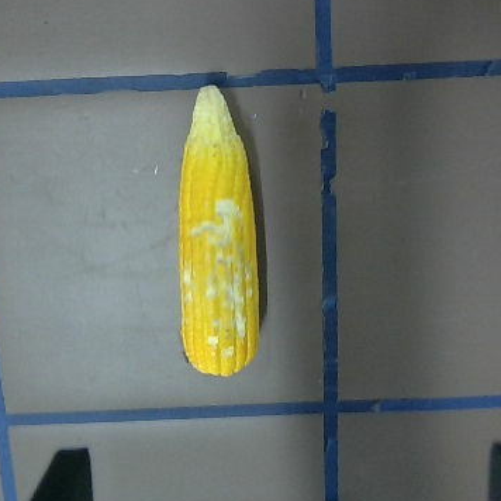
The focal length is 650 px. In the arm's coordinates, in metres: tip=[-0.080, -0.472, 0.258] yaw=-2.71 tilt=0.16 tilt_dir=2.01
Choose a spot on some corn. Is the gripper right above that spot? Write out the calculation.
Corn: at (217, 223)
Going straight down, the gripper lands at: (254, 211)
Error right in the image ≈ -0.023 m
Error up in the image ≈ -0.004 m
Image right, in the arm's axes = (cos(yaw), sin(yaw)) = (cos(-2.71), sin(-2.71)) = (-0.908, -0.418)
Image up, in the arm's axes = (-sin(yaw), cos(yaw)) = (0.418, -0.908)
Move = error right × image right + error up × image up = -0.023 × (-0.908, -0.418) + (-0.004) × (0.418, -0.908) = (0.019, 0.013) m
New position = tip + move = (-0.080, -0.472) + (0.019, 0.013) = (-0.061, -0.459) m
Length of the move = √(0.019² + 0.013²) = 0.023 m
Lined up (within 0.02 m)? 0.023 ≥ 0.02, so no
